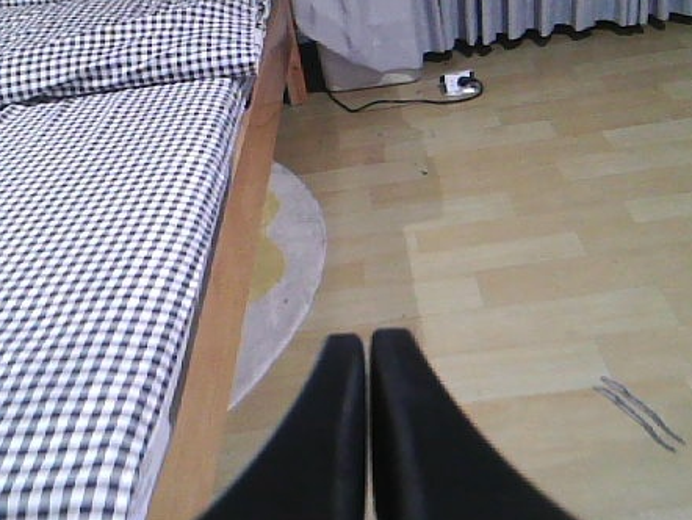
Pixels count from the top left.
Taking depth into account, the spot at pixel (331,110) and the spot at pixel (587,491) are 144 centimeters apart.
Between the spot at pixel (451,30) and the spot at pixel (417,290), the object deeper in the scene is the spot at pixel (451,30).
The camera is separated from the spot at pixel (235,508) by 9 centimeters.
